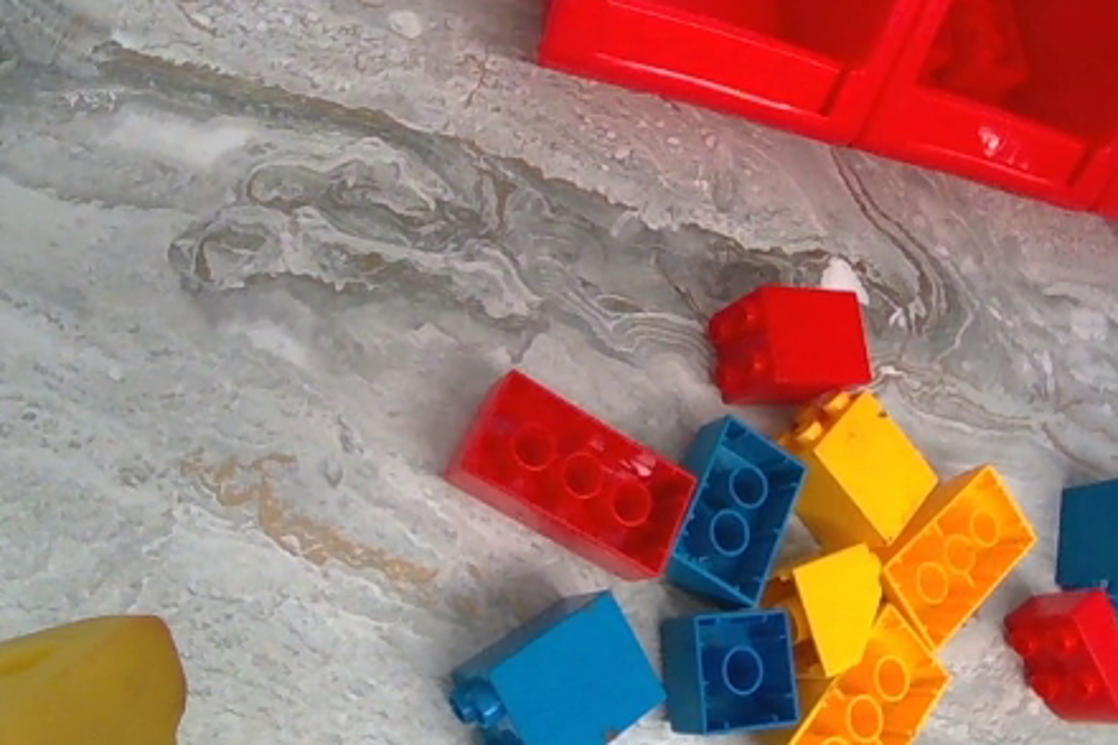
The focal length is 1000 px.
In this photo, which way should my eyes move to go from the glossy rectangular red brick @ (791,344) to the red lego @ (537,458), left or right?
left
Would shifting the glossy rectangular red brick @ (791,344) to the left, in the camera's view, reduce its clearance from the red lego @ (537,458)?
yes
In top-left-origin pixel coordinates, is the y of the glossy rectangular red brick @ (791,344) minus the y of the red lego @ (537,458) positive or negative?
negative
